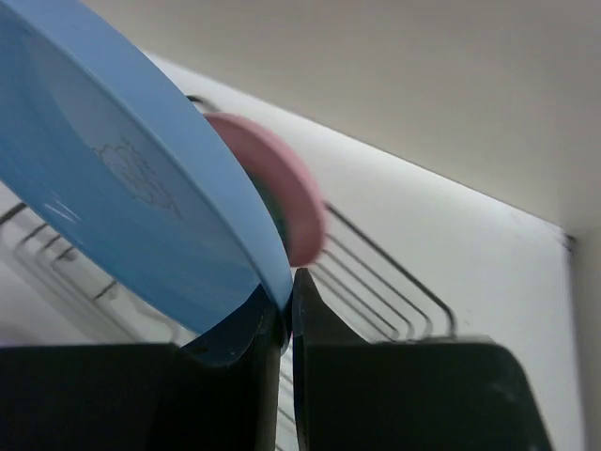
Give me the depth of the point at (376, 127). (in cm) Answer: 58.0
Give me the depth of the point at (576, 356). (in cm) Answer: 57.7
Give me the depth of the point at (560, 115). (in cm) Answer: 48.1
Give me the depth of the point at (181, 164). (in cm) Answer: 8.0
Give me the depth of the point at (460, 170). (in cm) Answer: 61.7
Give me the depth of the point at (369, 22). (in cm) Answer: 43.5
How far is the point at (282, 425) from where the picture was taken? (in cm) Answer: 6.1
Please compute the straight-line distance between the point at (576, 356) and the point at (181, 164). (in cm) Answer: 70.9
